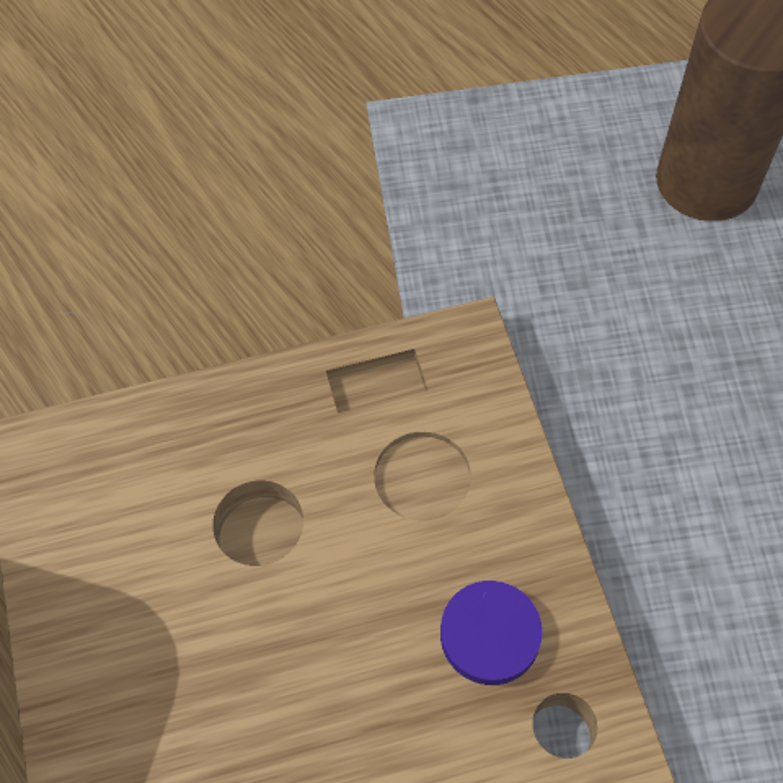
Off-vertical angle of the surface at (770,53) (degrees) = 90
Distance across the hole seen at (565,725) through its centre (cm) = 1.8
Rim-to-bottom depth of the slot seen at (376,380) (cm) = 0.6
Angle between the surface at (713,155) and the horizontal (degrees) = 90
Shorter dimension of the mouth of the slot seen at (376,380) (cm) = 1.6
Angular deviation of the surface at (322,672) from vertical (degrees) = 90
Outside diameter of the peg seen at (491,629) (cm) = 2.9
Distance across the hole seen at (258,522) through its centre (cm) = 2.8
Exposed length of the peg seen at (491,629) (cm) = 0.6
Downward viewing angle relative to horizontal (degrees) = 63
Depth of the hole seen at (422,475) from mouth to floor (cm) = 0.4
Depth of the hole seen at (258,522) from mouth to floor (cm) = 1.4
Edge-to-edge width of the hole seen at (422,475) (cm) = 3.0
